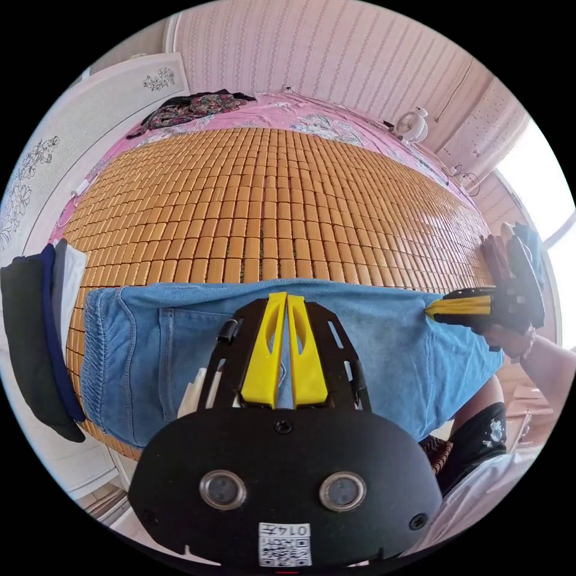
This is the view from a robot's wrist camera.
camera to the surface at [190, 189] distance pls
28.6 cm, roughly.

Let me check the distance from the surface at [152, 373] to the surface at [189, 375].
Somewhere around 5.4 cm.

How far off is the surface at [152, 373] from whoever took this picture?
Depth: 15.5 cm.

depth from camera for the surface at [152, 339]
About 16.8 cm.

